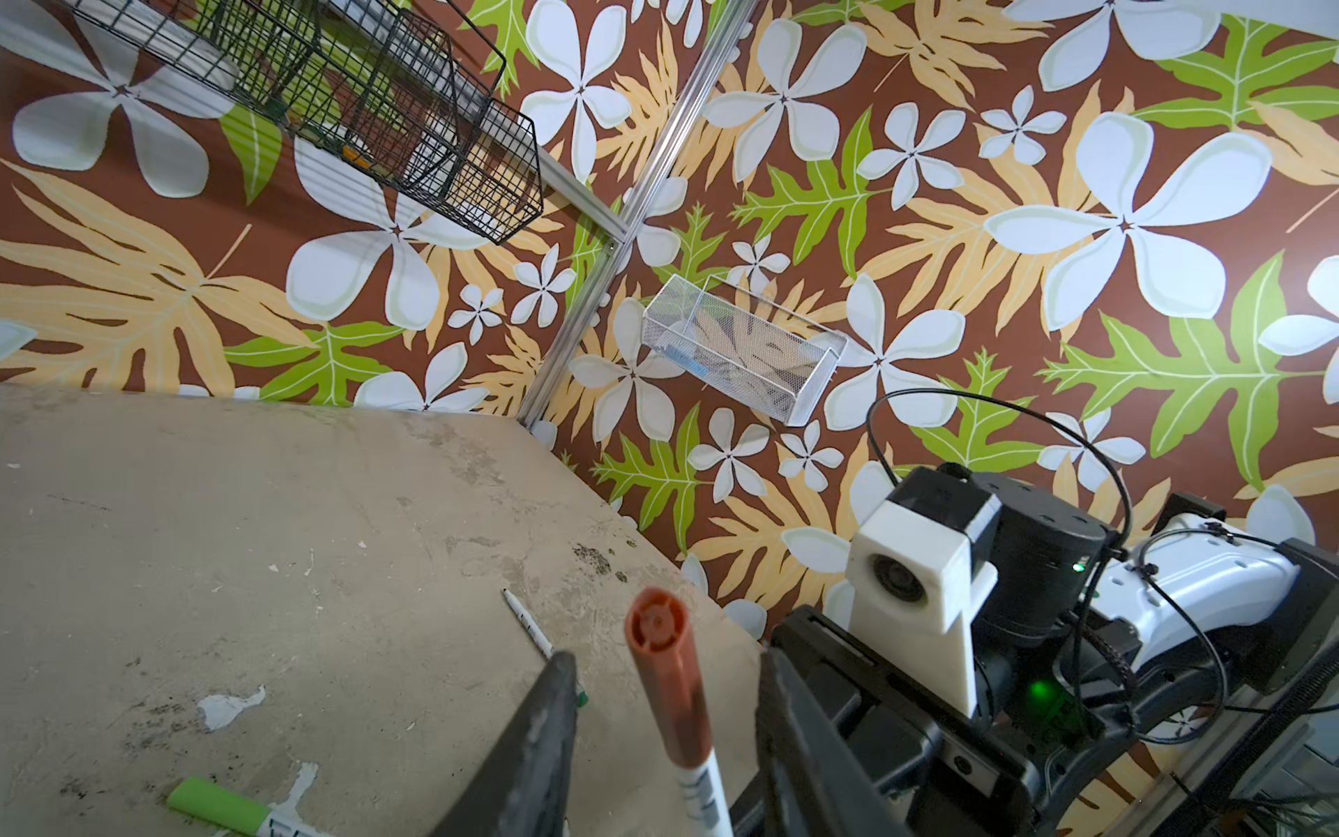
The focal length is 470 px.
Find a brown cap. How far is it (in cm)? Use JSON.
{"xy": [657, 626], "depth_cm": 8.4}
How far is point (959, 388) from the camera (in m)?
0.648
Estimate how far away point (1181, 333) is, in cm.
55.5
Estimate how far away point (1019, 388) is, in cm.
61.8
